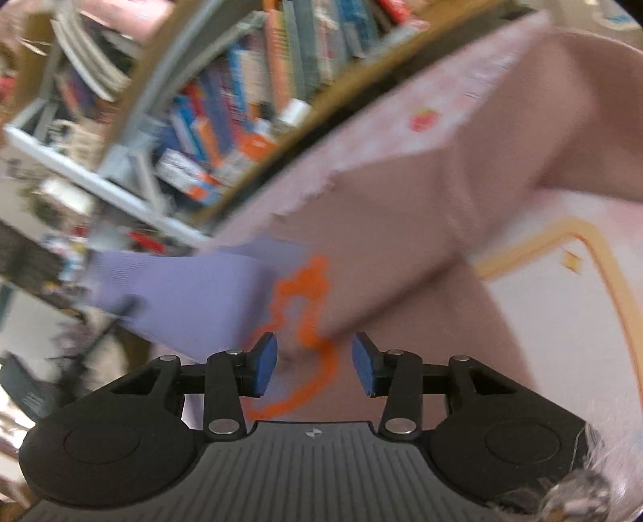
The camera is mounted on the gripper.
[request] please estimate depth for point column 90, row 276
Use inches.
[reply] 41.4 in.
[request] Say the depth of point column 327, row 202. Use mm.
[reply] 342 mm.
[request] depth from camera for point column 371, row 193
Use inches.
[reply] 11.2 in.
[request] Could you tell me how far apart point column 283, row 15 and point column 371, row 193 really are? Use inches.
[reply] 13.5 in.
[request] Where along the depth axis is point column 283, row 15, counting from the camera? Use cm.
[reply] 34.5 cm.
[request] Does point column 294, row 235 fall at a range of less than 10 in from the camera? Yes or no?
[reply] No.
